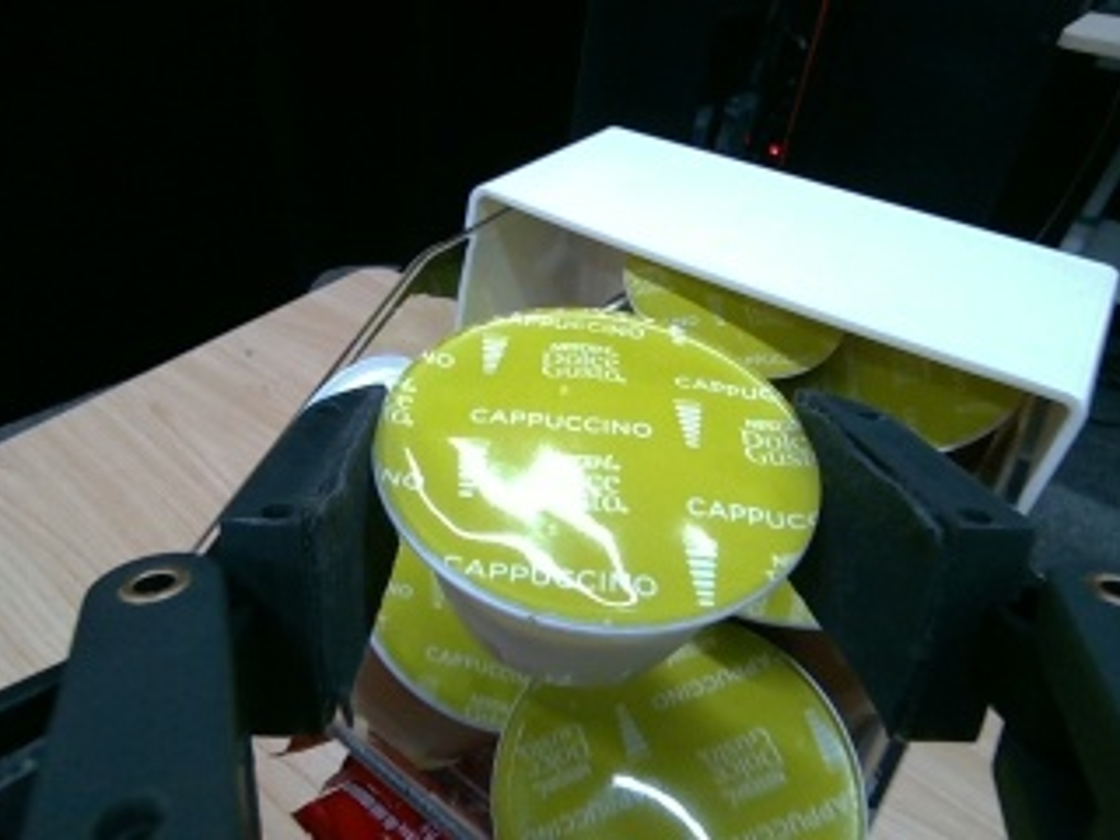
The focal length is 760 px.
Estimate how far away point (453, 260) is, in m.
0.189
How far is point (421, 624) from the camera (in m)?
0.129
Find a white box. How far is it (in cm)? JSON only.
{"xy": [974, 299], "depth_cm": 15.6}
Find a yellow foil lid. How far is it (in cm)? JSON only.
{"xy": [701, 750], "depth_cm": 11.1}
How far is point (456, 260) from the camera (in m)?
0.190
